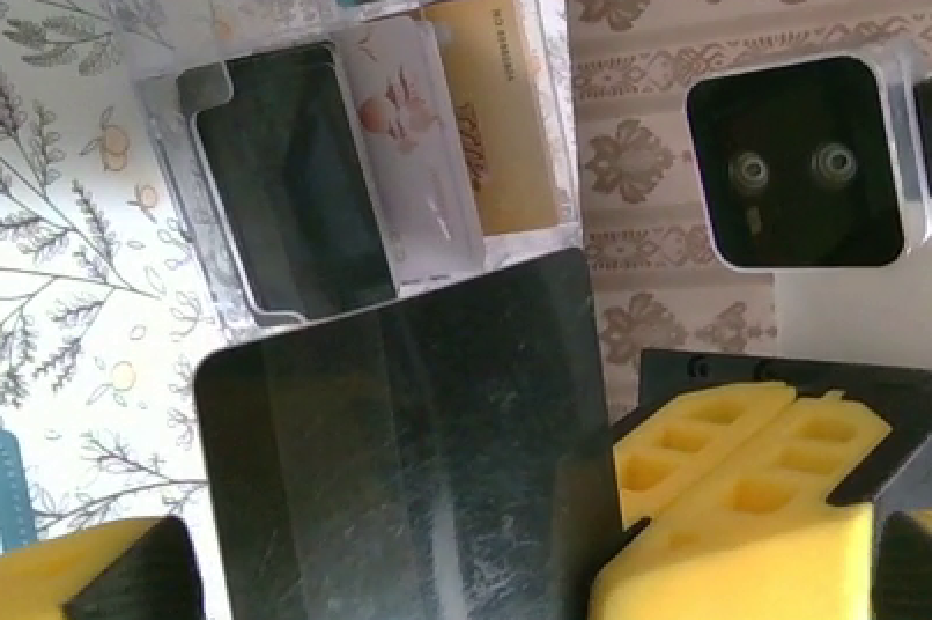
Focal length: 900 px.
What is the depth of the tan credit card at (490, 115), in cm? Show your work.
True size ≈ 2.8 cm
Edges: (459, 122), (538, 105)
Apparent size = √((538 − 459)² + (122 − 105)²) = 81 px
Depth = focal length × true size ÷ apparent size = 900 × 2.8 ÷ 81 = 31.1 cm
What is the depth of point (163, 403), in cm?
27.6
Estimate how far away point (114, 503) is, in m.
0.26
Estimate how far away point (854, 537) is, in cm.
11.2
